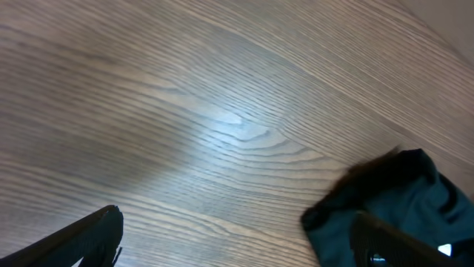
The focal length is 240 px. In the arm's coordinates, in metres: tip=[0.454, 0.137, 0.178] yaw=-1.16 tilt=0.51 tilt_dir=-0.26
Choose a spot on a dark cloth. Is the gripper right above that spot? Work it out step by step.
Dark cloth: pixel (398, 189)
Spot straight below the gripper: (182, 154)
Gap right in the image: about 0.294 m
Gap up in the image: about -0.055 m
Image right, in the arm's axes = (cos(yaw), sin(yaw)) = (cos(-1.16), sin(-1.16)) = (0.399, -0.917)
Image up, in the arm's axes = (-sin(yaw), cos(yaw)) = (0.917, 0.399)
Move = gap right * image right + gap up * image up = 0.294 * (0.399, -0.917) + (-0.055) * (0.917, 0.399) = (0.067, -0.292) m
Target = tip + move = (0.454, 0.137) + (0.067, -0.292) = (0.521, -0.155) m
Distance to move = sqrt(0.067^2 + (-0.292)^2) = 0.300 m
Lined up (within 0.02 m)? 0.300 >= 0.02, so no
